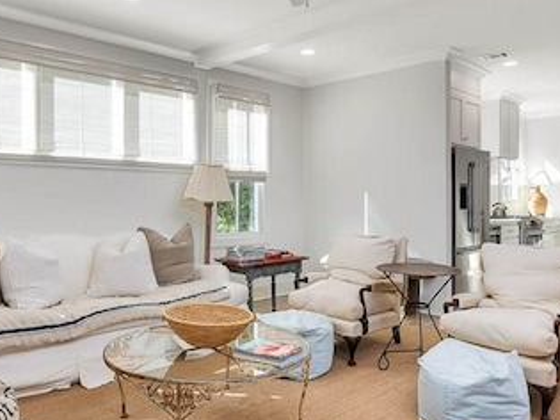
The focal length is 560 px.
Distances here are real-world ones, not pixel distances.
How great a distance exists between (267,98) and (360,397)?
3.93 m

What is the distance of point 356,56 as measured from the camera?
18.9 feet

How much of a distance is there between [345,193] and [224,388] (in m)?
4.29

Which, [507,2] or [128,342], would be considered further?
[507,2]

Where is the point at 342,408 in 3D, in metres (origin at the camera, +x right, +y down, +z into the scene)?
(0.35, 1.13, 3.10)

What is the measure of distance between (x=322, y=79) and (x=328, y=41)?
1.32 m

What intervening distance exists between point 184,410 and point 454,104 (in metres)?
4.36

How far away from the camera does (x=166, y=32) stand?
4952 mm

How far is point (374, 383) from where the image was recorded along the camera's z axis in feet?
11.6

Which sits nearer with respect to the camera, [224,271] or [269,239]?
[224,271]

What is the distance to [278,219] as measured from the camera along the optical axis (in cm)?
646

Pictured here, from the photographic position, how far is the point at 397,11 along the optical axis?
404 cm

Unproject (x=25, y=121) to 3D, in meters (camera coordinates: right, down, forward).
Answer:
(-2.02, -0.69, 4.40)

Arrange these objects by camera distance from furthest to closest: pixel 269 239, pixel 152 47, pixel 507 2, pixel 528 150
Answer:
pixel 528 150, pixel 269 239, pixel 152 47, pixel 507 2

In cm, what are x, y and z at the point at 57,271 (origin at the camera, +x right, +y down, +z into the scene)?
(-153, 43, 374)

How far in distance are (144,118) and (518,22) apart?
331 cm

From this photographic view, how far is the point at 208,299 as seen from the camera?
420 cm

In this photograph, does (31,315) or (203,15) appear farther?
(203,15)

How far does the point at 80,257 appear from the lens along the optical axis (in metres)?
4.13

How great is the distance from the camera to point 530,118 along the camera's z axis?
9213 millimetres

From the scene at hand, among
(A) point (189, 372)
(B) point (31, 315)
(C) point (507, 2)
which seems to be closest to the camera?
(A) point (189, 372)

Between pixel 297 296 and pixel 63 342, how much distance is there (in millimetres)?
1800

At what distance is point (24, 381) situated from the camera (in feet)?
10.5
